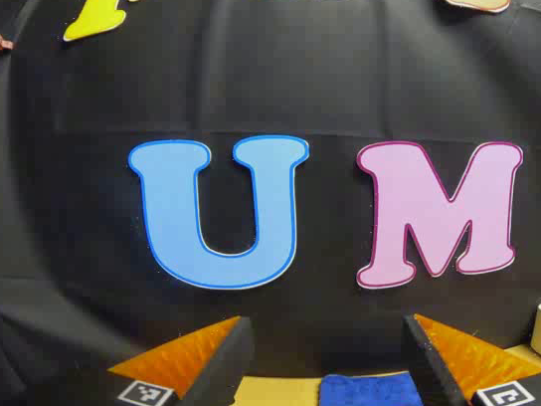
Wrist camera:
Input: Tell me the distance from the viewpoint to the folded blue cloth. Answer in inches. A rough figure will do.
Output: 22 in
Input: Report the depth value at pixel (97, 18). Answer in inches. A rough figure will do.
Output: 21 in
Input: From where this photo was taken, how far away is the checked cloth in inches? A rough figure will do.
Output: no checked cloth in view
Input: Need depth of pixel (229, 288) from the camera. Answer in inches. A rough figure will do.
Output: 22 in
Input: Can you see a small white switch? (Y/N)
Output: N
